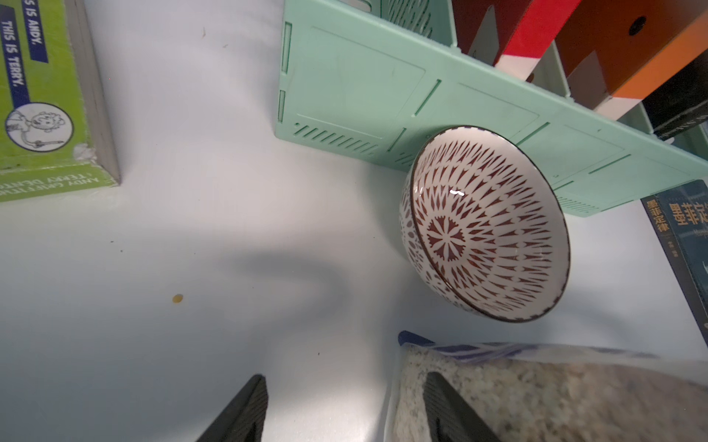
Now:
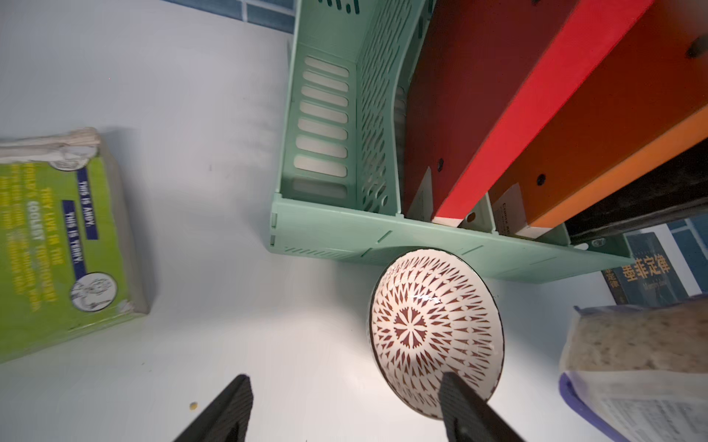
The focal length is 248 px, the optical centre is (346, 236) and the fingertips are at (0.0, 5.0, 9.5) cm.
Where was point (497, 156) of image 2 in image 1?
out of view
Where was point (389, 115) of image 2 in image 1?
out of view
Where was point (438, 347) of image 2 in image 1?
[478, 264]
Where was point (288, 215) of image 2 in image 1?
[306, 34]
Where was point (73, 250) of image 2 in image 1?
[12, 69]
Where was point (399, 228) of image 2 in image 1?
[452, 74]
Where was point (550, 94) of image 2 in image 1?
out of view
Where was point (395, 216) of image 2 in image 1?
[449, 48]
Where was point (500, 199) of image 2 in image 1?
[570, 74]
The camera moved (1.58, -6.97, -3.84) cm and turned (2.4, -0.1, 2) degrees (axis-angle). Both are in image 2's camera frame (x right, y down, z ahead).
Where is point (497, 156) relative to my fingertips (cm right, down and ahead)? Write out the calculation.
In image 1: out of view, so can't triangulate
Estimated depth ≈ 11.5 cm
Right of the camera ≈ 7.1 cm
Down from the camera ≈ -3.5 cm
Offset = (right, down, depth) - fingertips = (7.1, -3.5, 11.5) - (0.0, 5.0, 9.5) = (7.1, -8.5, 2.0) cm
Between the fingers? no
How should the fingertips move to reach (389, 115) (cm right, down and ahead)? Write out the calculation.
In image 1: out of view, so can't triangulate
Estimated depth ≈ 19.5 cm
Right of the camera ≈ 3.4 cm
Down from the camera ≈ -8.9 cm
Offset = (right, down, depth) - fingertips = (3.4, -8.9, 19.5) - (0.0, 5.0, 9.5) = (3.4, -13.9, 10.0) cm
Between the fingers? no
